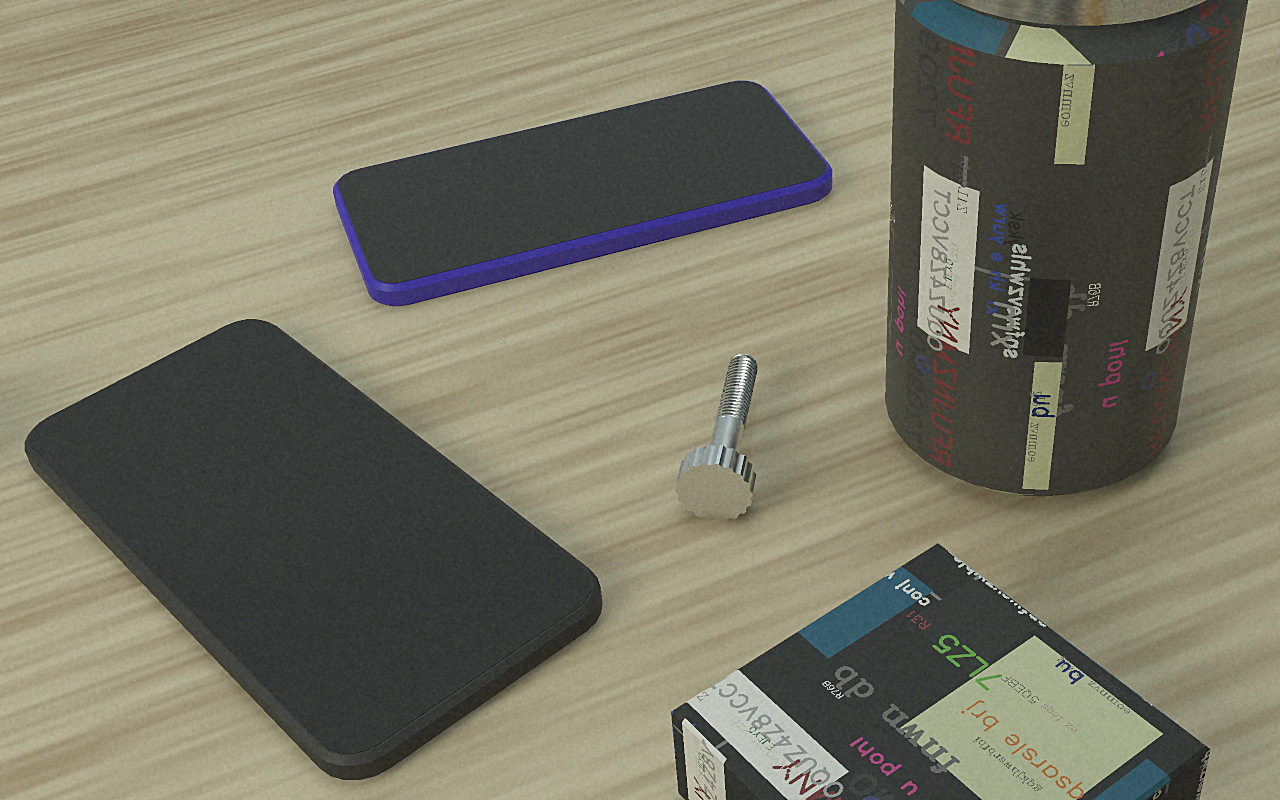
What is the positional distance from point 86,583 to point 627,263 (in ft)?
0.60

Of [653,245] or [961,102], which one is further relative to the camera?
[653,245]

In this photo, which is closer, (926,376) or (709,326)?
(926,376)

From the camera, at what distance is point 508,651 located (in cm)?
38.1

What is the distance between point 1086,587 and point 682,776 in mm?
110

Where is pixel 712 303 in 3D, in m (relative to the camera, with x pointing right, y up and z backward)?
(0.021, 0.028, -0.490)

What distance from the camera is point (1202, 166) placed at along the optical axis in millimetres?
364

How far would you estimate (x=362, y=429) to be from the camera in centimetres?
44.5

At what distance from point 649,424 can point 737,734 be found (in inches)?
5.21

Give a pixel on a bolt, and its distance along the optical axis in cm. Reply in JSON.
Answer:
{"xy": [719, 464], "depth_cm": 40.8}

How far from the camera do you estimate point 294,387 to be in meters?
0.46

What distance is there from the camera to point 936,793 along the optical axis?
0.32 meters

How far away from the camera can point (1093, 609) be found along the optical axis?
1.277ft

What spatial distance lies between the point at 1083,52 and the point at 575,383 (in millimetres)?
179

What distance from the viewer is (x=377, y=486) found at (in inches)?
16.81

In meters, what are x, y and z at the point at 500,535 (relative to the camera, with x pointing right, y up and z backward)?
(-0.034, -0.033, -0.410)

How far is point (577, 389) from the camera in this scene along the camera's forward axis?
0.46m

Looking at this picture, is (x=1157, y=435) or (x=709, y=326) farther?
(x=709, y=326)
